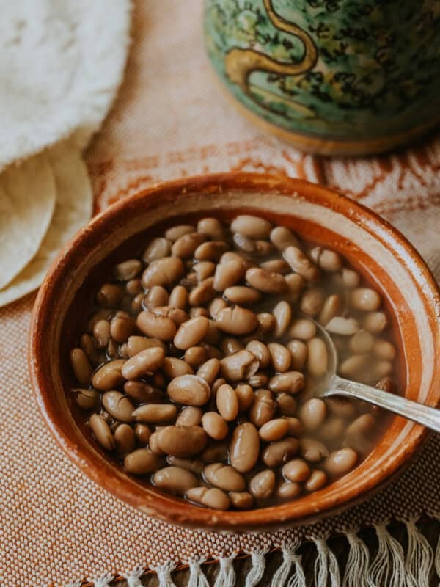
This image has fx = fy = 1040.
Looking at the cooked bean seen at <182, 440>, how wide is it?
0.4in
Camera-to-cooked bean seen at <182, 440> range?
13.3in
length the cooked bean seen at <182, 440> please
0.6in
